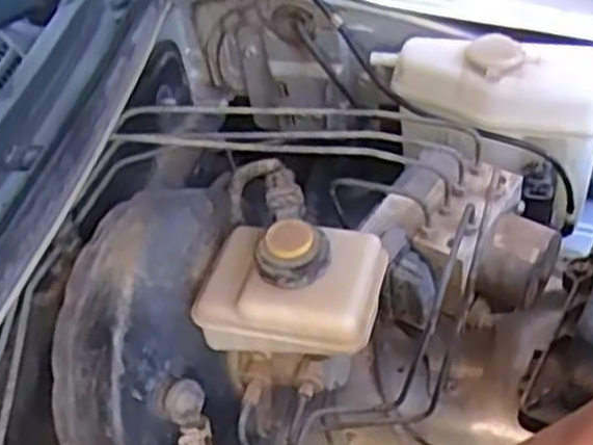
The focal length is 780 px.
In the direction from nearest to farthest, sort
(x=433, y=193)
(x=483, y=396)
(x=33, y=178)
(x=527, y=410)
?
(x=33, y=178)
(x=527, y=410)
(x=433, y=193)
(x=483, y=396)

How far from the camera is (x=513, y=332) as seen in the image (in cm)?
68.6

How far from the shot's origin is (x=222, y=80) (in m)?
0.775

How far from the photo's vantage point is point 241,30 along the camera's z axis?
2.372 feet

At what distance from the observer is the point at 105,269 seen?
1.720 ft

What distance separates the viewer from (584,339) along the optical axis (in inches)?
18.46

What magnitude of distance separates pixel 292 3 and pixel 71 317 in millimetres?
344

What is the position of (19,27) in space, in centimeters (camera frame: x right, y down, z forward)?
(-21.2, -14.9, 59.9)

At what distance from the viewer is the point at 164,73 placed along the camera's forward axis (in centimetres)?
70.6

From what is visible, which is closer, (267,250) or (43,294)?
(267,250)

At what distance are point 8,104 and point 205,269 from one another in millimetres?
173

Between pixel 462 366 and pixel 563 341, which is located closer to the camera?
pixel 563 341

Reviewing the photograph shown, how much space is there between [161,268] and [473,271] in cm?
22.5

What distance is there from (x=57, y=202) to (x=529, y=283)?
342mm

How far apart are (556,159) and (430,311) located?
166mm

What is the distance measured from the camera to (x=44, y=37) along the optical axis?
0.583 m

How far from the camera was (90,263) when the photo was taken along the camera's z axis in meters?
0.532

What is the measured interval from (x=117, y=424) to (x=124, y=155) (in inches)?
8.87

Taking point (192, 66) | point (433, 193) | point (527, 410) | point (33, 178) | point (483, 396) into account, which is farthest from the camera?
point (192, 66)

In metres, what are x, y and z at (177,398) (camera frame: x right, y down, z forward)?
(-0.078, 0.115, 0.509)

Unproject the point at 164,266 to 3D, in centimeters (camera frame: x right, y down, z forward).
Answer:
(-9.1, 3.0, 53.6)

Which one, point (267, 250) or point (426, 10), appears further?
point (426, 10)

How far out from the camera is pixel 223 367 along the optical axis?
1.865ft
